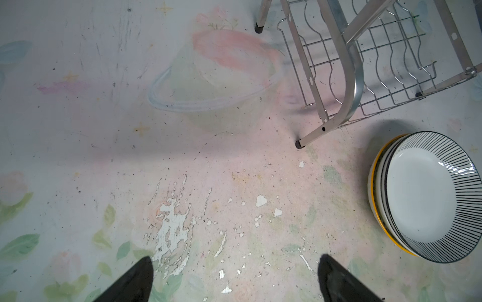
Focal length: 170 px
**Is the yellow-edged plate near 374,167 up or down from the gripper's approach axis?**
down

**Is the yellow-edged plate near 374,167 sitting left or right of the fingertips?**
right

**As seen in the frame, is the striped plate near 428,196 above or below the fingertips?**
above

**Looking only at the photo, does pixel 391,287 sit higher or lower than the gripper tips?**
lower

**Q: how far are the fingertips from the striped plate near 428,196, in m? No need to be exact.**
0.44 meters

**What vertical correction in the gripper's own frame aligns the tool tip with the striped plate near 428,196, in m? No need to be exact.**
down by 0.12 meters

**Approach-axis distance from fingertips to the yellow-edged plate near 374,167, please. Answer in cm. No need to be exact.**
20 centimeters

